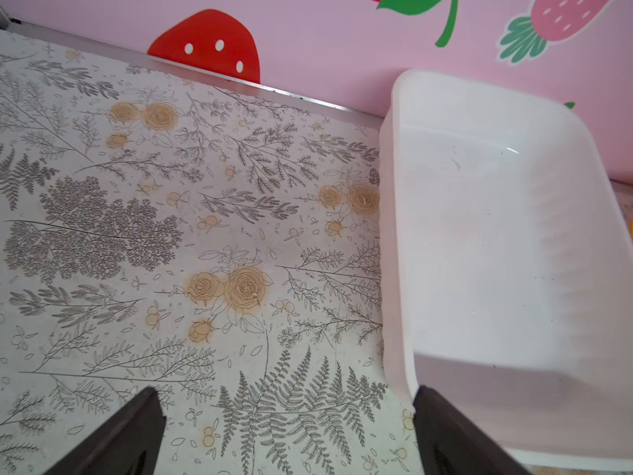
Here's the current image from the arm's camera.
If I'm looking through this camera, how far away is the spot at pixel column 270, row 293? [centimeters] 25.8 cm.
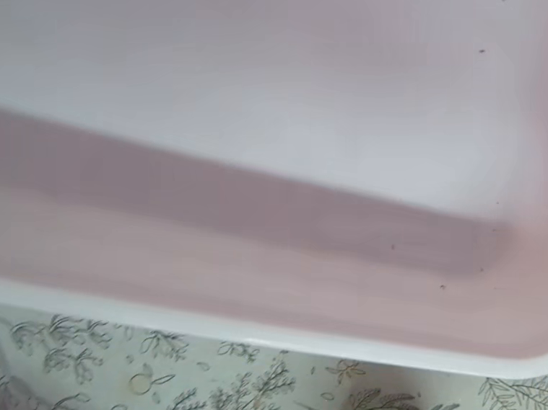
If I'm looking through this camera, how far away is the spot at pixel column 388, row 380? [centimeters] 24.2 cm.
